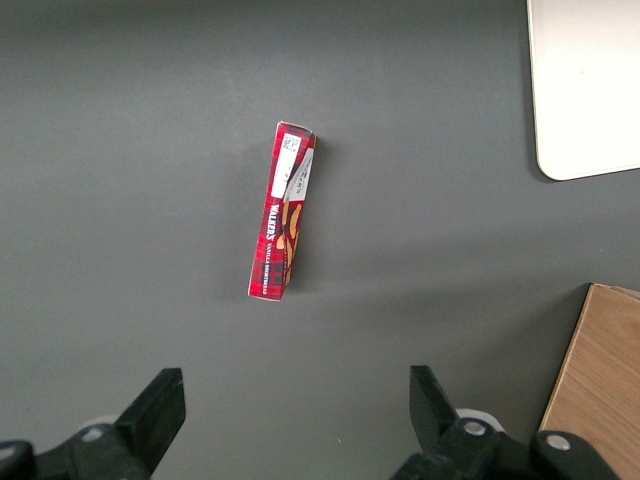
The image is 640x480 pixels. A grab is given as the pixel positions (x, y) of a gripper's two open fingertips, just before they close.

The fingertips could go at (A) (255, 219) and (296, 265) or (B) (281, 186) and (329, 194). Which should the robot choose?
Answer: A

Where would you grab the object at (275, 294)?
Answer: [[254, 186], [302, 227]]

